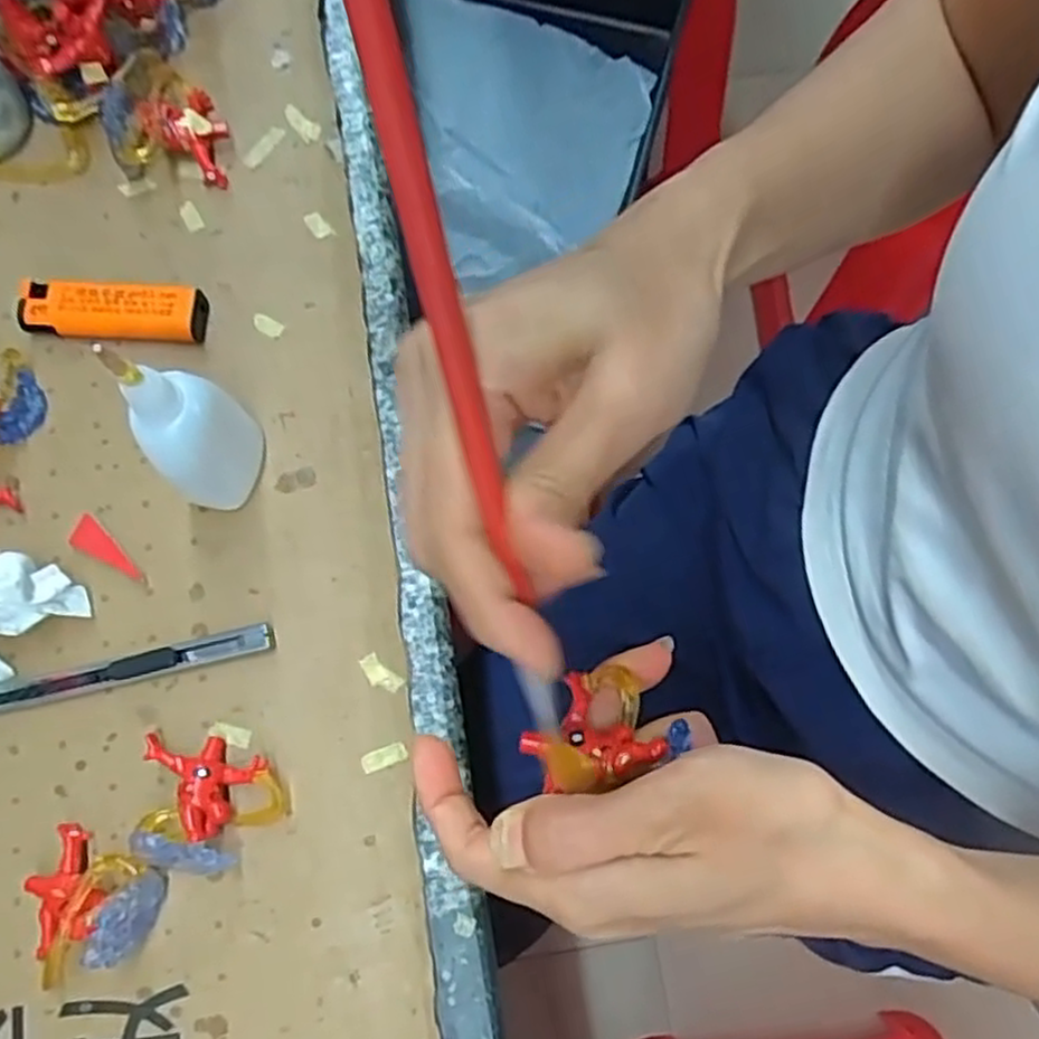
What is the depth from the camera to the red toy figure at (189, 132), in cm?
38.4
